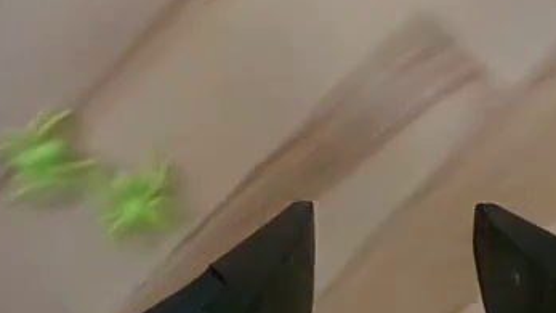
[request] distance from fingertips to the spiky lime-green spider near (x=140, y=207), in centimetres?
[reply] 9.8 cm
